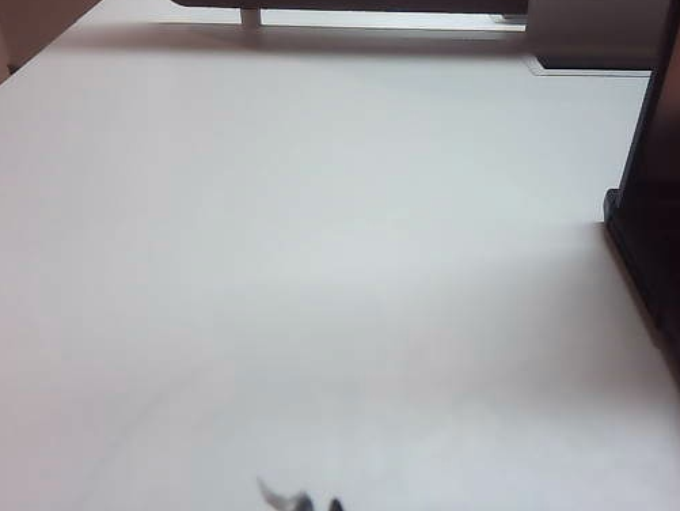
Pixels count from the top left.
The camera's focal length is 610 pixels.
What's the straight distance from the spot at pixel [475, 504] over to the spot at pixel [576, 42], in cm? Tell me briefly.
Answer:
I'd say 64.3 cm.
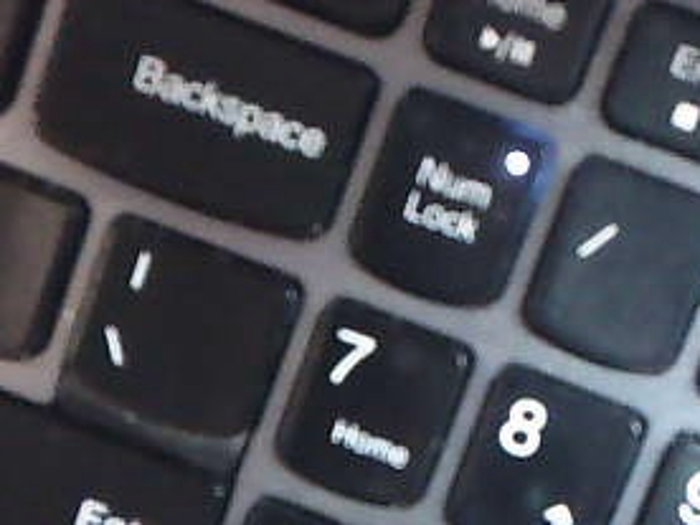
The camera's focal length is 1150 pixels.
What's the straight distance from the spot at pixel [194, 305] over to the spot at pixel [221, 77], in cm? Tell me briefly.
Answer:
I'd say 1.9 cm.
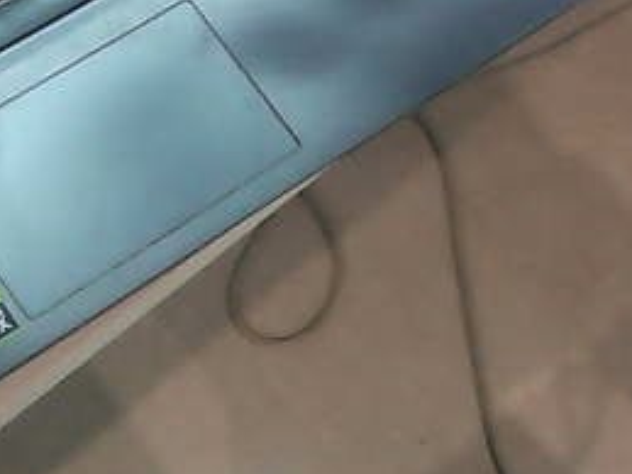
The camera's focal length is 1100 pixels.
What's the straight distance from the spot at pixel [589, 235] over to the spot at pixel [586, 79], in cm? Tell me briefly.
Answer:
I'd say 20.2 cm.
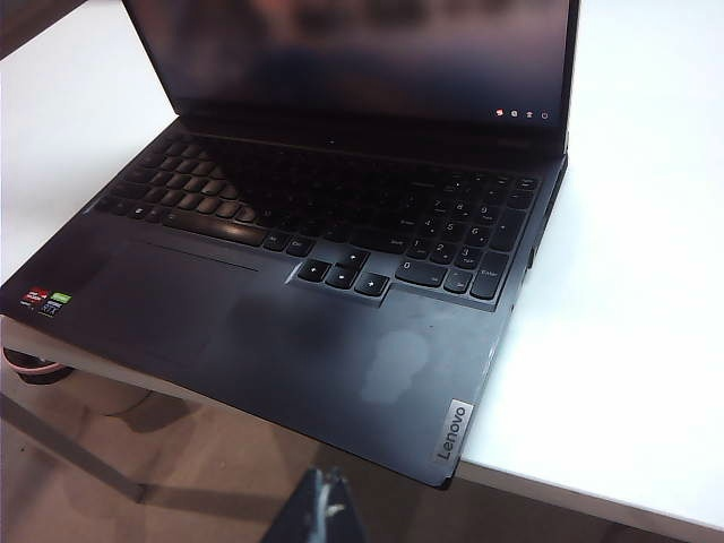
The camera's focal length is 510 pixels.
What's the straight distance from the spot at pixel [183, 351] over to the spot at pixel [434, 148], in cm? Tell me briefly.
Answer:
I'd say 22.5 cm.
